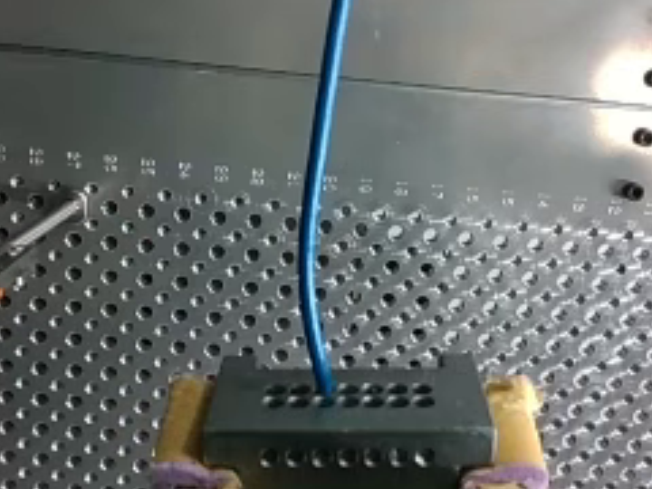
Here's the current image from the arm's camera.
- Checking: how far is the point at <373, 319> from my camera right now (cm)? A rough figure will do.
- 48 cm or so.
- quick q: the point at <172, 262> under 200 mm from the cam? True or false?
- False.
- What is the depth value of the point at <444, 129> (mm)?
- Roughly 449 mm from the viewpoint.
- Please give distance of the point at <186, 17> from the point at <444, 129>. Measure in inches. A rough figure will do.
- Around 6 in, point to point.
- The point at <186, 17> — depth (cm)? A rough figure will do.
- 44 cm or so.
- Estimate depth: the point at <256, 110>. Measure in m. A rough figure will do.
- Looks like 0.45 m.
